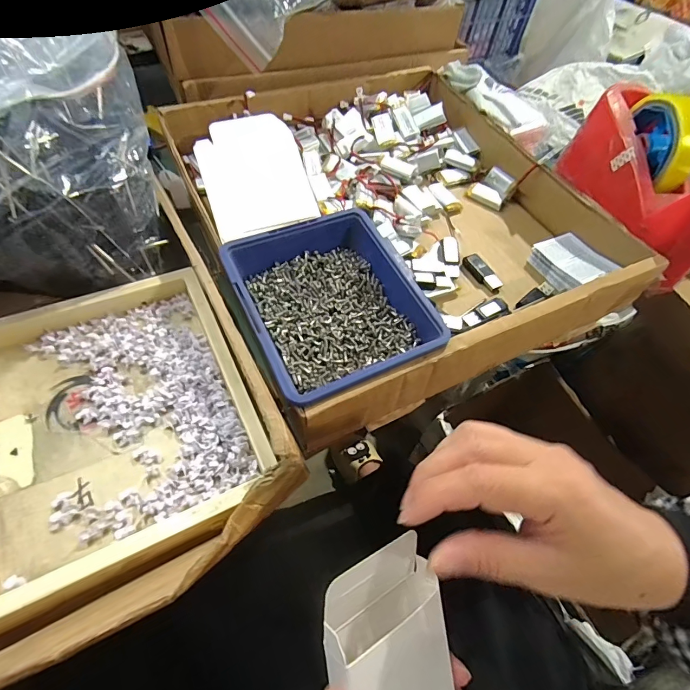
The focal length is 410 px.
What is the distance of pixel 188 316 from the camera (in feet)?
1.078

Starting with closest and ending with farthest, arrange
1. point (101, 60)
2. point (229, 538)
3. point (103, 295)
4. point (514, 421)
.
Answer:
point (229, 538)
point (101, 60)
point (103, 295)
point (514, 421)

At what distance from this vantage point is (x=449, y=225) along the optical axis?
43.0cm

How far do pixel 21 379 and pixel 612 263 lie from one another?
1.642 feet

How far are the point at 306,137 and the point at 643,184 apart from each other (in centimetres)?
34.3

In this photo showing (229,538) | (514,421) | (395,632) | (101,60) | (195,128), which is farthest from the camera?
(514,421)

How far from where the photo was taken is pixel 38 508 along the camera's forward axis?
0.240 metres

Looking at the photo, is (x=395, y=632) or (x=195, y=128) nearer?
(x=395, y=632)

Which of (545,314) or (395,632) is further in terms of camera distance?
(545,314)

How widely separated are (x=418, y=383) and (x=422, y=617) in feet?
0.455

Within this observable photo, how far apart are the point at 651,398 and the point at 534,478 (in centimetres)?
70.6

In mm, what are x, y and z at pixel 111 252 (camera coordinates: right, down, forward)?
(-175, -70, 304)

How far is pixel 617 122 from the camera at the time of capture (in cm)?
40.1

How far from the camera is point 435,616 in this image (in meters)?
0.224

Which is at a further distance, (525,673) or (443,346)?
(525,673)

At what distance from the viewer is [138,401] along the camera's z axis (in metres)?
0.280

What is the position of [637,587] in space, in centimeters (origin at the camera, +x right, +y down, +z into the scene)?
(13.1, 10.8, 18.2)

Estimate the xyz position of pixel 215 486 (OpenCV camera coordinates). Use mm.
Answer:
(-81, 89, 255)

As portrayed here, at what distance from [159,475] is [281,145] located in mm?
345

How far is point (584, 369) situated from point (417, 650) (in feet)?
2.709

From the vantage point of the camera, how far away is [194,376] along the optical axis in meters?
0.288

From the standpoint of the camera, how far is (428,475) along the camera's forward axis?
20.5cm

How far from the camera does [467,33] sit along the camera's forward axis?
1374 mm
